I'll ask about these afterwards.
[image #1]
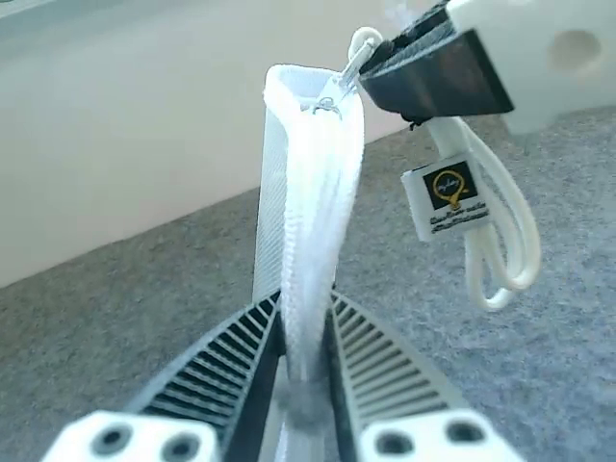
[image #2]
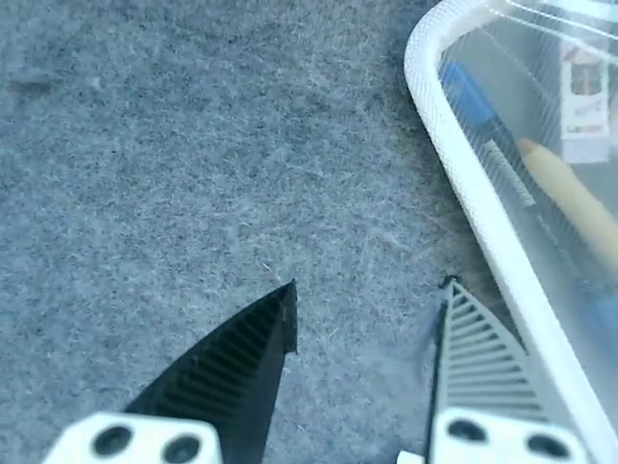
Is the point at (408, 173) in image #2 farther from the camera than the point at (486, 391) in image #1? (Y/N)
N.
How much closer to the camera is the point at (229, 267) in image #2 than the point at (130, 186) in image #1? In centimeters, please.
30.0 cm.
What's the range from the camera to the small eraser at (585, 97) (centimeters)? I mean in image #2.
17.3 cm.
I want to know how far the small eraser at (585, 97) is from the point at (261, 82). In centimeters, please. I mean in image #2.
12.9 cm.
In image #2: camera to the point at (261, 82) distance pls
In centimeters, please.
17.8 cm.
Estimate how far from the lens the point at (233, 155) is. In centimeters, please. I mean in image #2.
18.1 cm.
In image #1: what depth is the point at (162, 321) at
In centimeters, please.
38.1 cm.
